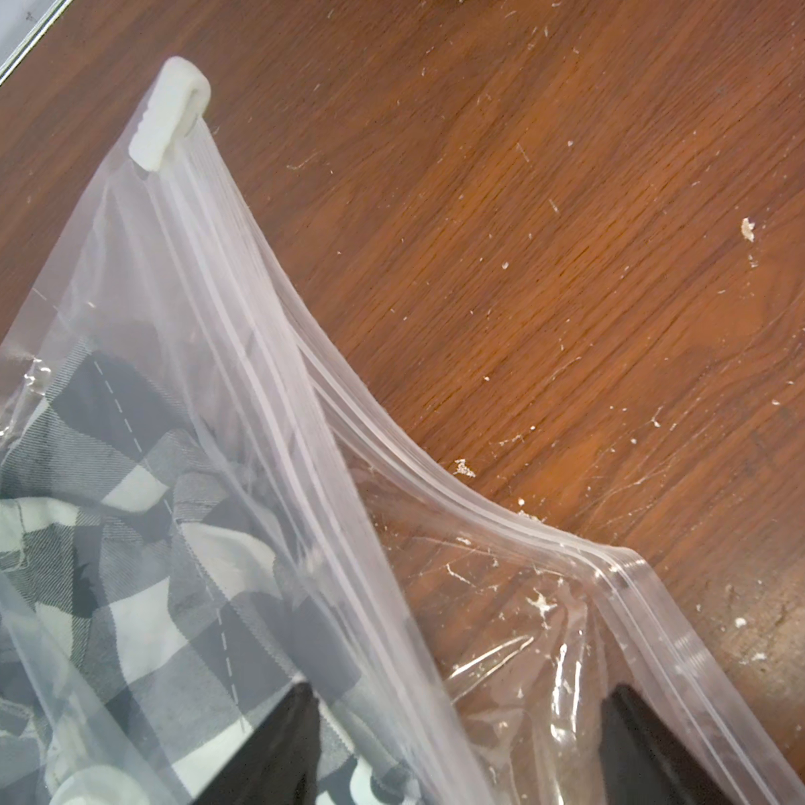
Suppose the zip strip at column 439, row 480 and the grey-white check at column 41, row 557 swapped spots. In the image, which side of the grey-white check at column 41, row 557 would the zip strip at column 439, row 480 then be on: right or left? Left.
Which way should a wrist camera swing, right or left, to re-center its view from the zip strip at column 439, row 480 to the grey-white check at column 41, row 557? Left.
